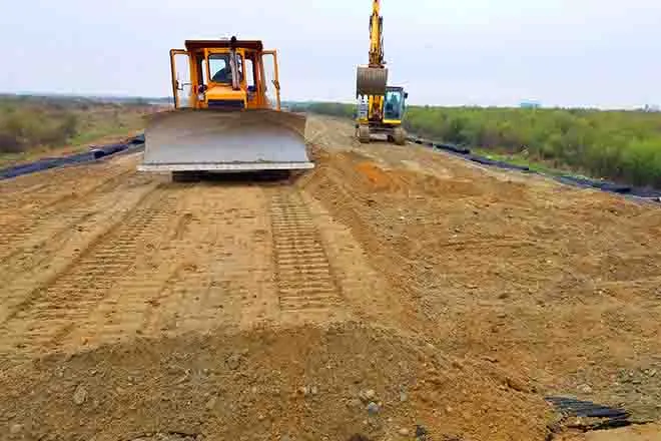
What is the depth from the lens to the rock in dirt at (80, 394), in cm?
332.4
